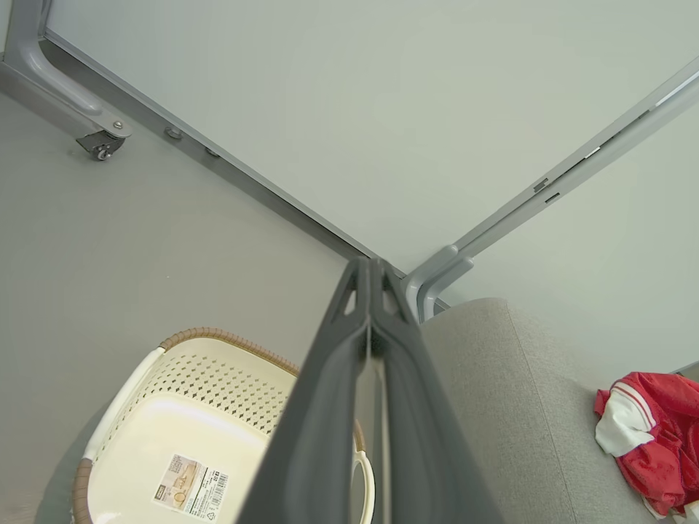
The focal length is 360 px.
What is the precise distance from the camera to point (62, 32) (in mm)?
623

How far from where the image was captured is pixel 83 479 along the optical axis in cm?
28.4

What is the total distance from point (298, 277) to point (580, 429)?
0.58 meters

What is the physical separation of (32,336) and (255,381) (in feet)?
0.93

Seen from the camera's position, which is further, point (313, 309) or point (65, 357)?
point (313, 309)

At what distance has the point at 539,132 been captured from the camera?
0.70 m

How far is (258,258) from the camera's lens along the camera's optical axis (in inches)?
30.23

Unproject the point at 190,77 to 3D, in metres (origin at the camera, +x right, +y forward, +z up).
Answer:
(-0.304, 0.668, 0.354)

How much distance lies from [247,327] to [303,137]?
1.304ft

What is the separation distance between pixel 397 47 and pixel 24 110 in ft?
2.17

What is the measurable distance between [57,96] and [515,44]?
78.0 cm

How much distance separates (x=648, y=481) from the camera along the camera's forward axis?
0.44 meters

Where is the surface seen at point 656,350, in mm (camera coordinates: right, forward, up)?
(1010, 1127, -293)

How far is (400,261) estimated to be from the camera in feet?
3.10

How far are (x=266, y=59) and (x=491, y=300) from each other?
0.61 metres

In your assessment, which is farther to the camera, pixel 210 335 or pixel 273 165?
pixel 273 165

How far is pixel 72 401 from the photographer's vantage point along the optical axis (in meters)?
0.43

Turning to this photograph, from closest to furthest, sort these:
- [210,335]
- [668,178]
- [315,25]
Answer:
[210,335]
[315,25]
[668,178]

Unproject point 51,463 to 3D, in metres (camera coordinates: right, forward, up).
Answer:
(-0.331, 0.392, -0.225)

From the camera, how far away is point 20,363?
42.1 cm

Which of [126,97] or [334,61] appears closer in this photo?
[334,61]

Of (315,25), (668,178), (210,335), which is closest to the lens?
(210,335)

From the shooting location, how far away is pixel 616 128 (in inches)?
26.94
